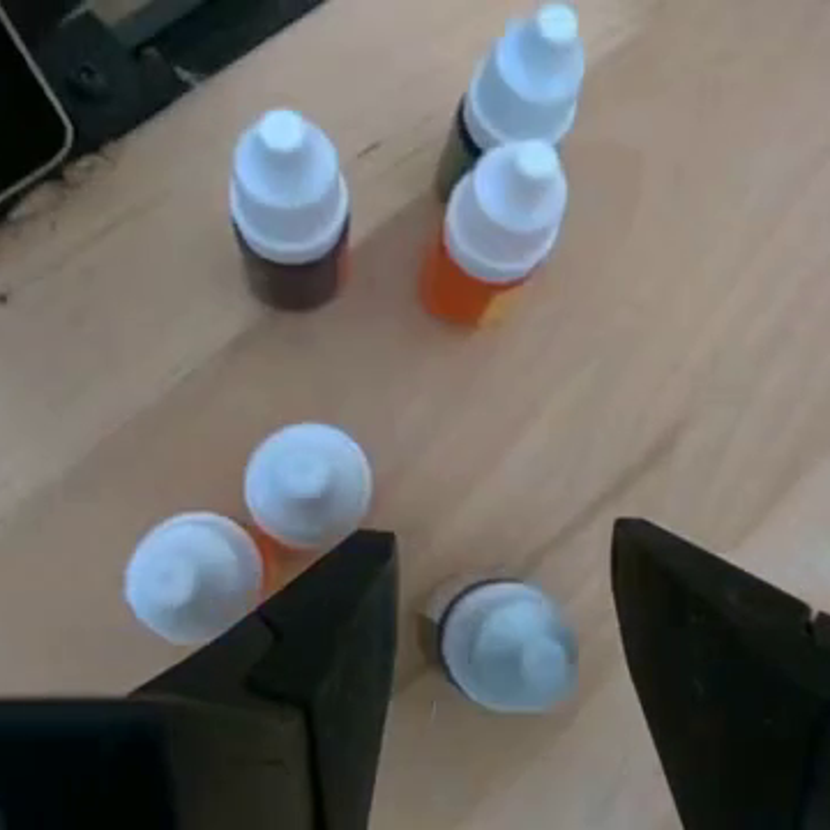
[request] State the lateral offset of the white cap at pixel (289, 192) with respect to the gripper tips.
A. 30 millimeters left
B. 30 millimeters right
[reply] A
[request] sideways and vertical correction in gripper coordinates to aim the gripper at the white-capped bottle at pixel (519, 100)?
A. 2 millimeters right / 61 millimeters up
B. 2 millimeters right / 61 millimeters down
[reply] A
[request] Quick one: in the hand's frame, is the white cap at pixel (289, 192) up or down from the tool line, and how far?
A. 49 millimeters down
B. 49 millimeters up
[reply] B
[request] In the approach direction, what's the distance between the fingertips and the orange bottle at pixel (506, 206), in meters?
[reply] 0.015 meters.
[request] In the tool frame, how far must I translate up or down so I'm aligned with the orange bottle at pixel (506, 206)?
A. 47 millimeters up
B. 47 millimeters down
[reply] A
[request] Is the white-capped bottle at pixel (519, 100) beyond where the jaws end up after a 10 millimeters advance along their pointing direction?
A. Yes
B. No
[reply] A
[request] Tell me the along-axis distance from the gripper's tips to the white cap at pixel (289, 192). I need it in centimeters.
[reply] 1.0 centimeters.
